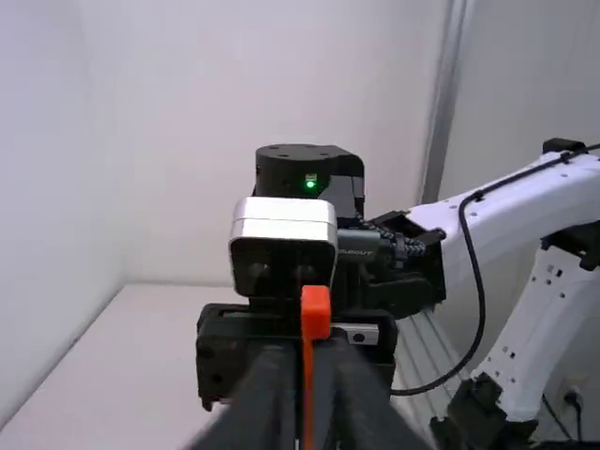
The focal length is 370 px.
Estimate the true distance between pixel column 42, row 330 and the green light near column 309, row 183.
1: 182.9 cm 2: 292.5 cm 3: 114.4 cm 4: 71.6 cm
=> 4
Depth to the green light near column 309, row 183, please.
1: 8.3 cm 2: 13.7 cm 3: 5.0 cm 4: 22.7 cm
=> 4
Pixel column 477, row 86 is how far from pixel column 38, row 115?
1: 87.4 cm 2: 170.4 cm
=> 1
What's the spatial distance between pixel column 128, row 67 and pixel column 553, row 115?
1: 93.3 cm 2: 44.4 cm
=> 1
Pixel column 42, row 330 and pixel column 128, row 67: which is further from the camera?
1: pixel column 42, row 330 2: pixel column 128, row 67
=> 2
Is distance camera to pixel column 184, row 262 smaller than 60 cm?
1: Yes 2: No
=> 2
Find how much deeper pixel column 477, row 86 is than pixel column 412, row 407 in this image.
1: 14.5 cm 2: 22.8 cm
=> 1
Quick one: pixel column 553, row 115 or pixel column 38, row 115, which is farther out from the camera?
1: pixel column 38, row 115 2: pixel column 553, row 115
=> 2
